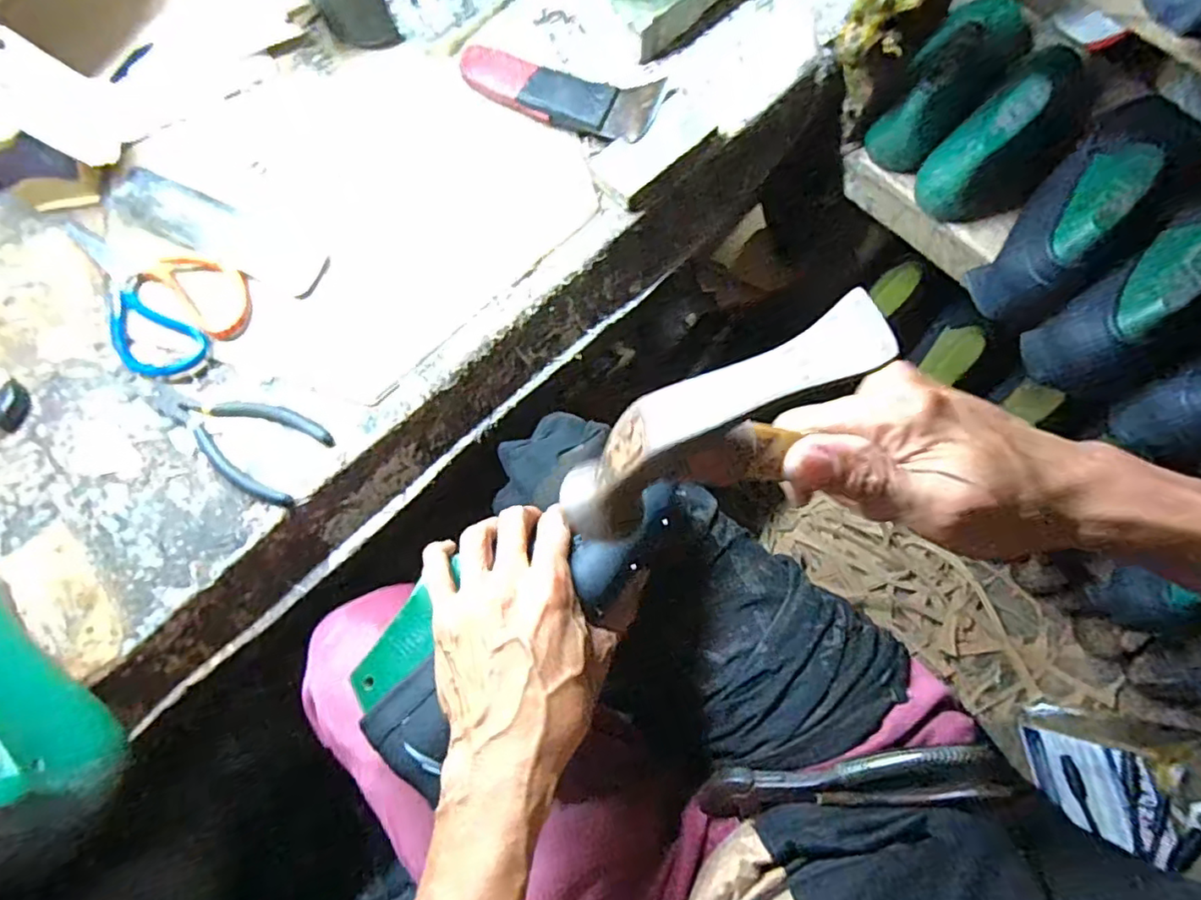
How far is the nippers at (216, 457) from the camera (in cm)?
45.0
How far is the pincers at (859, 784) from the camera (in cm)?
40.2
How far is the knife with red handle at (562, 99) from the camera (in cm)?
52.1
